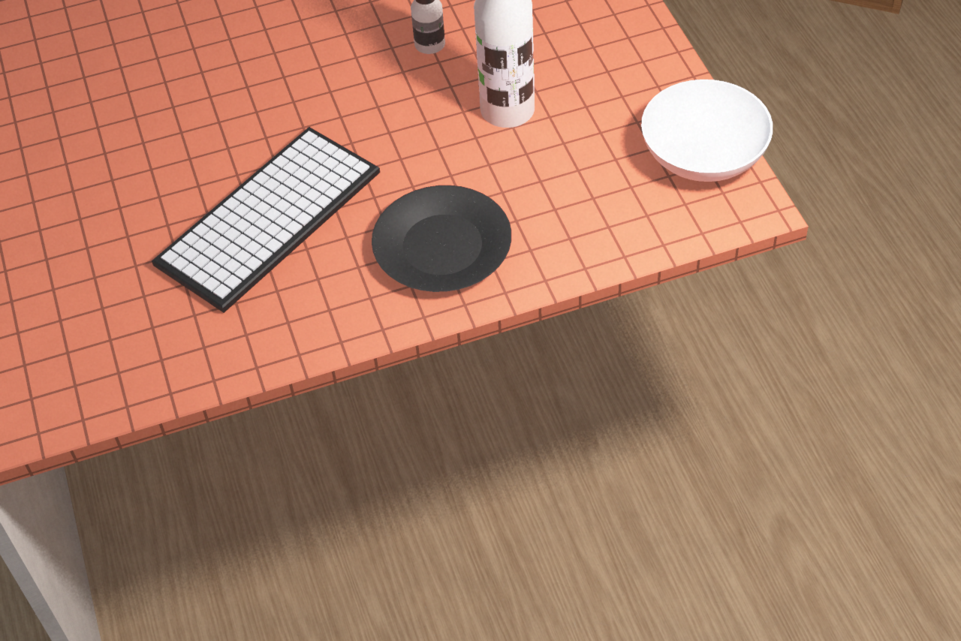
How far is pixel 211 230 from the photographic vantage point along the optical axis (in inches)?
79.50

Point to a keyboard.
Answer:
(265, 218)

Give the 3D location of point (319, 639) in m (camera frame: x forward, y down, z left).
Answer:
(2.461, 0.509, 0.257)

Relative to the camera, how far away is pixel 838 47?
127.36 inches

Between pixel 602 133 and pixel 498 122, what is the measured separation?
143 mm

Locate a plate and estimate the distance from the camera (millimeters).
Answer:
(441, 238), 2009 millimeters

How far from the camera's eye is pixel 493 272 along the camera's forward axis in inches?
76.86

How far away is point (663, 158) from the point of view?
2.008 m

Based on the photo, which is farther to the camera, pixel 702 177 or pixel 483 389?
pixel 483 389

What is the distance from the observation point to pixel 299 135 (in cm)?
212.2

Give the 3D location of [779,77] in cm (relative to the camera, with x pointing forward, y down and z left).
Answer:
(318.9, -50.2, -61.8)

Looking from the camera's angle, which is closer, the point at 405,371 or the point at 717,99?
the point at 717,99

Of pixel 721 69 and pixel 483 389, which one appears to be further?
pixel 721 69

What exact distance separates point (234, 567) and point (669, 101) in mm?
1067

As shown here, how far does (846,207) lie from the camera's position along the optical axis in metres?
2.965

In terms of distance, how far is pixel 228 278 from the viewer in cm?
196.7

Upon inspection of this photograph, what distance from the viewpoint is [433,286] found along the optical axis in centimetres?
194.6

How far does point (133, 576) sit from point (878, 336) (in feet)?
4.479

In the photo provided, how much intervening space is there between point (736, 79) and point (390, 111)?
1.238m
